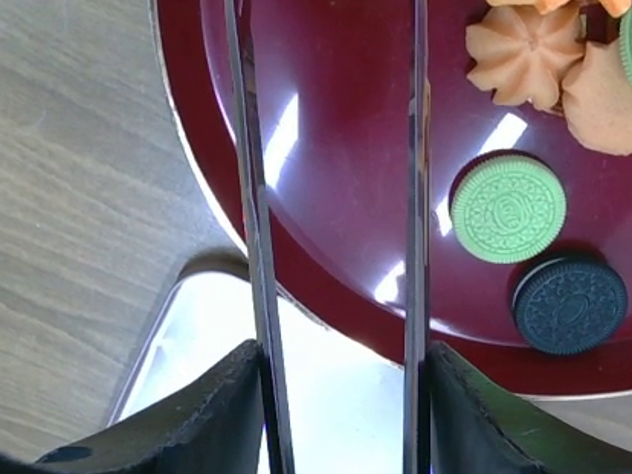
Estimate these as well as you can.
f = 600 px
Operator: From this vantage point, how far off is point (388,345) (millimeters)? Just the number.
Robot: 242
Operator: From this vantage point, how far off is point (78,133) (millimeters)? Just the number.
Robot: 236
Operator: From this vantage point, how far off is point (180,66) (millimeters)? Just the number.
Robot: 203
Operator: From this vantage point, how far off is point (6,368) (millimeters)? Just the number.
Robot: 288
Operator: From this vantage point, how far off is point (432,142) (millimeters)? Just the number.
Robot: 222
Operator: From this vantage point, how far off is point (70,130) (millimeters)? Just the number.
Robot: 236
